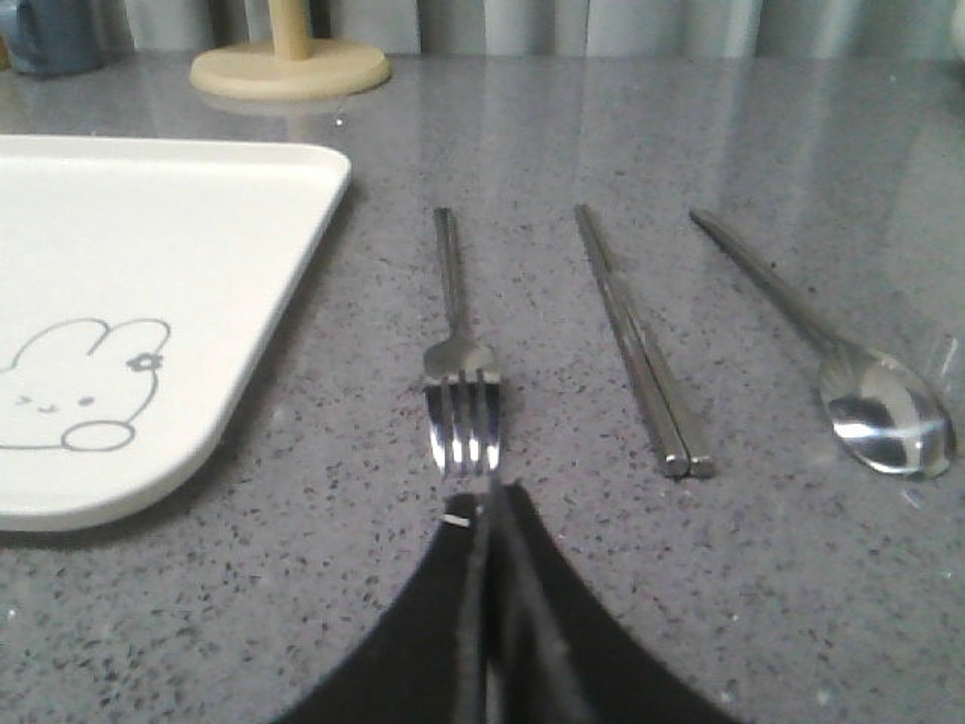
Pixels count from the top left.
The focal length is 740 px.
Query: Is the gripper's right side, from the camera's view, the side facing the slim shiny metal utensil near 679,438?
1. no 2. yes
Result: 2. yes
Query: If a scanner bar swept this photo starting at its right side, which would it pass over later, the spoon near 890,418 or the metal fork near 460,383?
1. the metal fork 2. the spoon
Result: 1. the metal fork
Query: Scanning the picture right to left like Arabic text, which would you reach first, the spoon near 890,418 or the metal fork near 460,383?
1. the metal fork 2. the spoon
Result: 2. the spoon
Query: Are both of these false from the camera's view: 'the slim shiny metal utensil near 679,438 is left of the gripper' and 'the gripper is right of the slim shiny metal utensil near 679,438'?
1. yes 2. no
Result: 1. yes
